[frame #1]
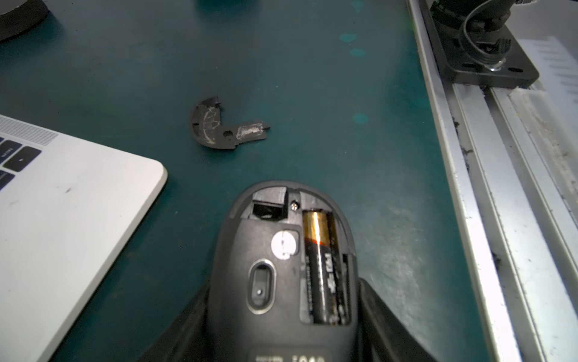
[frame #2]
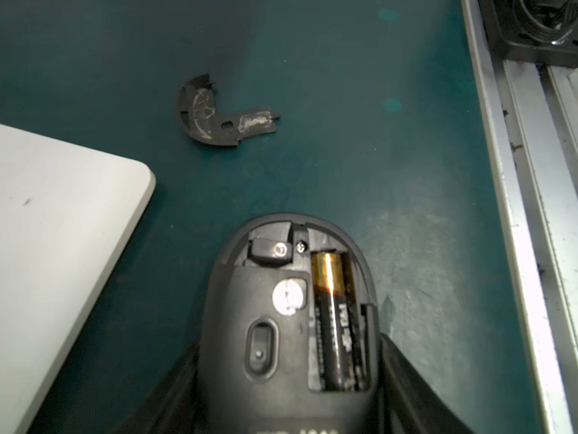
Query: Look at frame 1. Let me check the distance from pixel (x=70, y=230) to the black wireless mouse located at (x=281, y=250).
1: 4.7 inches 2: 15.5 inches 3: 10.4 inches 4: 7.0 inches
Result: 1
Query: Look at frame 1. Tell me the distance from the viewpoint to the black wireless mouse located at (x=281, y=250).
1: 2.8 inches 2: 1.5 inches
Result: 1
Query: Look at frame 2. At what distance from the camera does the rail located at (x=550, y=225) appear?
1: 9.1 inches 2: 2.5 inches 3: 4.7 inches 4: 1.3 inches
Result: 3
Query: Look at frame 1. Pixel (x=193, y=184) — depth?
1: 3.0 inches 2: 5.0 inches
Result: 2
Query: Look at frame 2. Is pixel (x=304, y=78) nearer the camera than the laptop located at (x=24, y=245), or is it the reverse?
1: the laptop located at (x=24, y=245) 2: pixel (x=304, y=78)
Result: 1
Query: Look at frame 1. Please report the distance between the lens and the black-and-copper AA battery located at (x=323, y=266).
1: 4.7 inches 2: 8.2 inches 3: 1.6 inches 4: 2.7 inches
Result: 4
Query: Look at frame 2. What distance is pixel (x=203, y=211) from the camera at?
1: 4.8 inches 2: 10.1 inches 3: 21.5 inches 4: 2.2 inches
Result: 1
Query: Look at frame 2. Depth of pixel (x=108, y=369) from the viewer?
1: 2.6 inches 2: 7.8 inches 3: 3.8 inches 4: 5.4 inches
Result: 3
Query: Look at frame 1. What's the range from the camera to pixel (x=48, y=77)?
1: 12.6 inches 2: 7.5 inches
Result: 2
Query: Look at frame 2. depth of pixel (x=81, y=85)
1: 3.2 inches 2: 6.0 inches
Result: 2
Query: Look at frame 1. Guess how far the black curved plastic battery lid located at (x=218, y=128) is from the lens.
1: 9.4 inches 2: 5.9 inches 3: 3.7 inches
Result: 2
